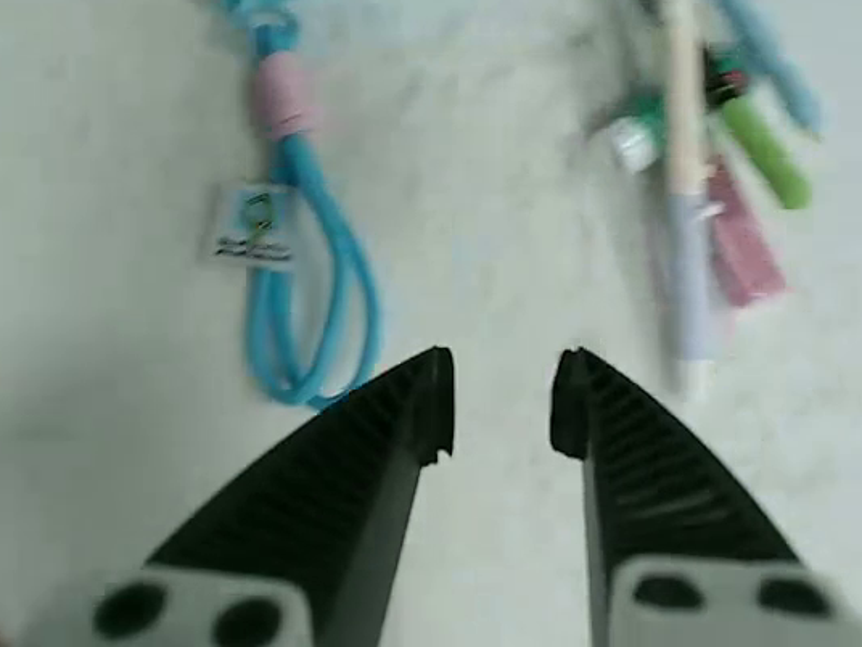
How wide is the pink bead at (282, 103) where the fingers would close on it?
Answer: 1.8 centimetres
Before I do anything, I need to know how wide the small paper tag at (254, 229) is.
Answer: 2.5 centimetres
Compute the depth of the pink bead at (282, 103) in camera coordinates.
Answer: 24.3 centimetres
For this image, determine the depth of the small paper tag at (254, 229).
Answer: 23.9 centimetres
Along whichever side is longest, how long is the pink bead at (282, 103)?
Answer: 2.8 centimetres
